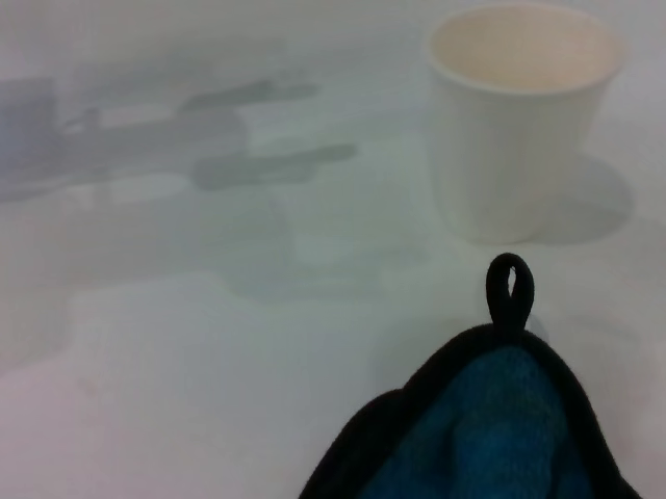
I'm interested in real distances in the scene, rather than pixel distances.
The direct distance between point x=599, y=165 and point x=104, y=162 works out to 9.7 inches.
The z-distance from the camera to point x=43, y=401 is 9.1 inches.
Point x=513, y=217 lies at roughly 10.4 inches from the camera.
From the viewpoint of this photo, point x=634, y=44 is 14.8 inches away.
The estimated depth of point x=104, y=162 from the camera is 12.9 inches.
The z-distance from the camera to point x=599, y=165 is 12.1 inches.
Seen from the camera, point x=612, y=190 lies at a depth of 11.6 inches.
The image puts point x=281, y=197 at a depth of 11.9 inches.
